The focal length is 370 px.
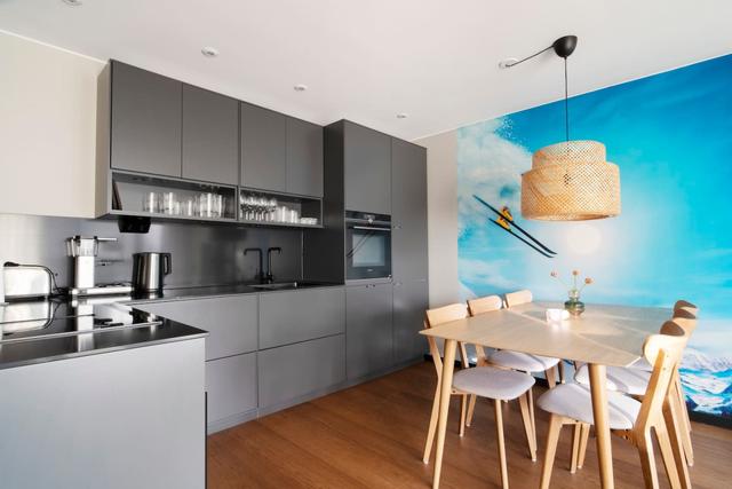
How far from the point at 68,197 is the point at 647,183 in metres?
4.27

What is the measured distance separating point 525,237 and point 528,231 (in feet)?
0.21

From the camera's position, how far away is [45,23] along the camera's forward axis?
2174 mm

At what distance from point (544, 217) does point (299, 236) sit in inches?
91.7

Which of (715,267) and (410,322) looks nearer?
(715,267)

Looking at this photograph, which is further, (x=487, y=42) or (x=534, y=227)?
(x=534, y=227)

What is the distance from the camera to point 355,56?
255 cm

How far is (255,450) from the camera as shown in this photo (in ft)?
7.31

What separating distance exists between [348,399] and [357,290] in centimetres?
93

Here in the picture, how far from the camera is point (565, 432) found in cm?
246

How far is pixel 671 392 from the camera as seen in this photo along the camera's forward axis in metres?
1.85

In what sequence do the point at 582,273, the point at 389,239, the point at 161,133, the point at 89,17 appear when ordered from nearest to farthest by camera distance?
the point at 89,17, the point at 161,133, the point at 582,273, the point at 389,239

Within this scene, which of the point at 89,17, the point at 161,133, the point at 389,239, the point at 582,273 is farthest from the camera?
the point at 389,239

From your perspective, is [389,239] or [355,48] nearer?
[355,48]

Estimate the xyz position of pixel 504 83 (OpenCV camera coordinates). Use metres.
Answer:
(1.13, -1.31, 2.96)

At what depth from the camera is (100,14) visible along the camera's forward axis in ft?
6.82

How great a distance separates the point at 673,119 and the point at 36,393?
12.9ft

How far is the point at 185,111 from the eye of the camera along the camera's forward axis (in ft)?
8.61

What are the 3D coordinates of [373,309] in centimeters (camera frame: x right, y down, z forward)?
(7, 63, 355)

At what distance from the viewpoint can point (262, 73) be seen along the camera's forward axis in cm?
276

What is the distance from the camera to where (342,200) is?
337cm

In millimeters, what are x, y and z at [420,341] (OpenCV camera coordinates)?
(602, 1078, 4055)

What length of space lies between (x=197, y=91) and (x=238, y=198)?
825 mm
